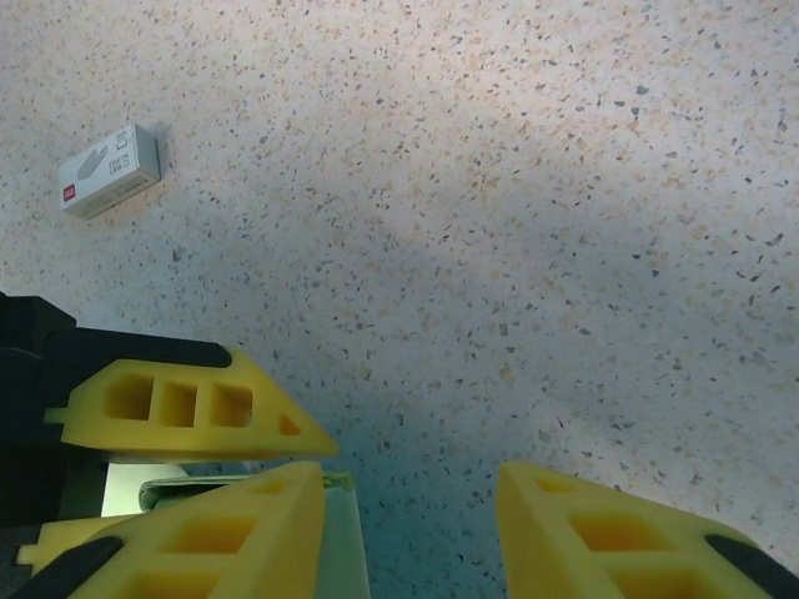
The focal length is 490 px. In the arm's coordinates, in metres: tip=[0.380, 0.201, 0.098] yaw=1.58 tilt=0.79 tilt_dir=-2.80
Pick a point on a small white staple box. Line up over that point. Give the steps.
Small white staple box: pixel (117, 167)
Where the gripper would land: (485, 465)
Offset right in the image: about -0.182 m
Offset up in the image: about 0.147 m
Image right, in the arm's axes = (cos(yaw), sin(yaw)) = (cos(1.58), sin(1.58)) = (-0.009, 1.000)
Image up, in the arm's axes = (-sin(yaw), cos(yaw)) = (-1.000, -0.009)
Move = offset right * image right + offset up * image up = -0.182 * (-0.009, 1.000) + 0.147 * (-1.000, -0.009) = (-0.145, -0.183) m
Target = tip + move = (0.380, 0.201) + (-0.145, -0.183) = (0.235, 0.018) m
Length of the move = sqrt((-0.145)^2 + (-0.183)^2) = 0.233 m
Lined up before moving (within 0.02 m)? 0.233 >= 0.02, so no
